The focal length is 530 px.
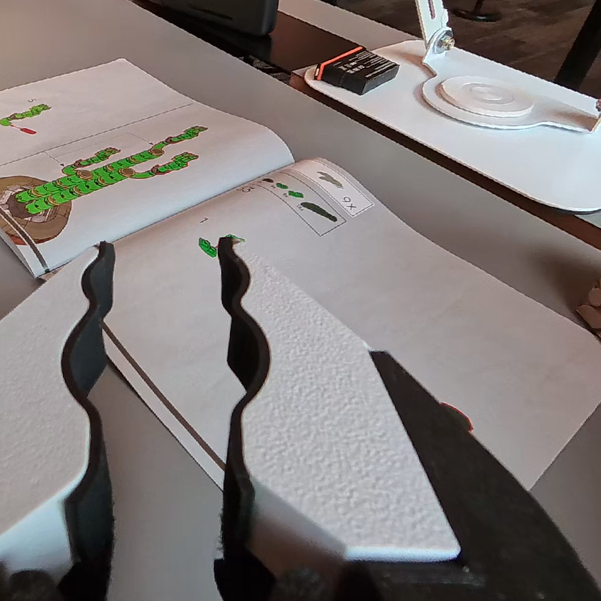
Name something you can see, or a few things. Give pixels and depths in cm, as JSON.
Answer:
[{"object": "open instruction booklet", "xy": [123, 152], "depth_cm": 30.2}, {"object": "white document stand", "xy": [501, 125], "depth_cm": 39.4}]

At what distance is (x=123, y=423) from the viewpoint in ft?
0.60

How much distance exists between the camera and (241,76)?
0.42 m

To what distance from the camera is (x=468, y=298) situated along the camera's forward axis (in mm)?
270

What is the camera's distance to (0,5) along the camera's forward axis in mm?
467

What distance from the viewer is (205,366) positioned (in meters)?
0.21

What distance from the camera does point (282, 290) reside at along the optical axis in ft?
0.37

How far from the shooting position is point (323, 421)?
8.4 centimetres

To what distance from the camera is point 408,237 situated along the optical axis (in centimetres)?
29.7
